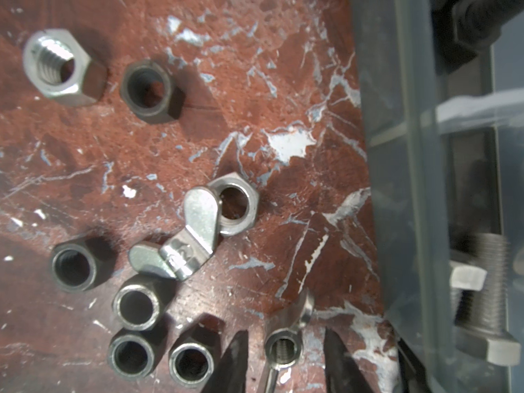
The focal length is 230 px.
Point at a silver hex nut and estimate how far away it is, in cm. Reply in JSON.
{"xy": [65, 72], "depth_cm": 10.3}
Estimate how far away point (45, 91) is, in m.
0.093
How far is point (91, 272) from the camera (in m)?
0.101
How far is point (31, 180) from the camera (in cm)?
10.8
